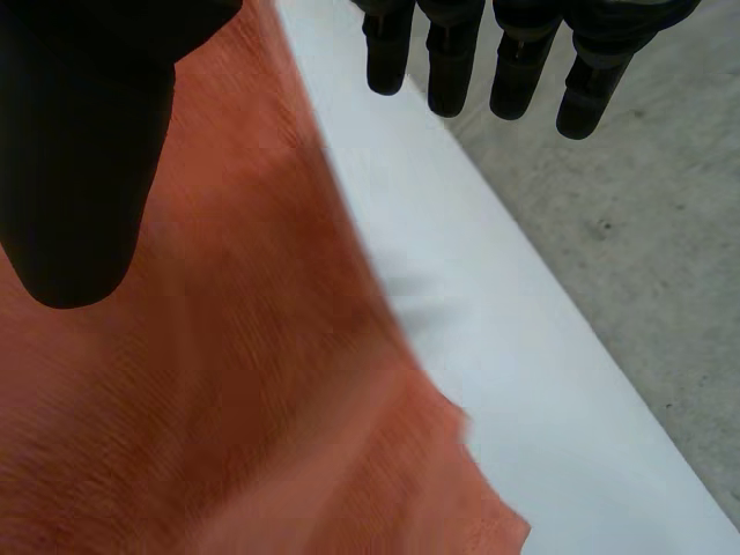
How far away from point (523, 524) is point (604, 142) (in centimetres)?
39.7

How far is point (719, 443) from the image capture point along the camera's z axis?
1.468 feet

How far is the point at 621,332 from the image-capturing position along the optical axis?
1.603 ft

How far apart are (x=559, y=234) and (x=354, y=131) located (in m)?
0.265

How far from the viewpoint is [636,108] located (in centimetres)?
46.3

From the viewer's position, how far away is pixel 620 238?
1.582 feet

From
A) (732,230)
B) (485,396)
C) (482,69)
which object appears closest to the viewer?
(485,396)

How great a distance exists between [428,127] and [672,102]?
24.4 centimetres

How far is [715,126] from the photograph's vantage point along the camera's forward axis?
423 mm

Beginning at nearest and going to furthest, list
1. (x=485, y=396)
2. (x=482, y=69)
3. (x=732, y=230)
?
(x=485, y=396) → (x=732, y=230) → (x=482, y=69)

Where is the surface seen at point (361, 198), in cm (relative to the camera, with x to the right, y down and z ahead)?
(-0.4, -6.3, 38.5)

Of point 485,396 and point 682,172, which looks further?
point 682,172

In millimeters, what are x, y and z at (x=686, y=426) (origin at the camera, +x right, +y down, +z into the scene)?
(328, 156, 462)

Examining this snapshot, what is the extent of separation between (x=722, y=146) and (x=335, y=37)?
15.81 inches

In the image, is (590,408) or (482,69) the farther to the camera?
(482,69)

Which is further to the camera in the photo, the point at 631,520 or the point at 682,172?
the point at 682,172

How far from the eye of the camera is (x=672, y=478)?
16.53 inches

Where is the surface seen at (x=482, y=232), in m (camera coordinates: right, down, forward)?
(0.121, -0.042, 0.473)

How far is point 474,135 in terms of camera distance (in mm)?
579

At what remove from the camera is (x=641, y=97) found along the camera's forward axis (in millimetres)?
459

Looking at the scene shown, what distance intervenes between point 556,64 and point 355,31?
23.6 cm

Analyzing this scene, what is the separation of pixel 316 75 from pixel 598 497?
0.430m

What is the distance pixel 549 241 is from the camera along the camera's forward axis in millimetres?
528
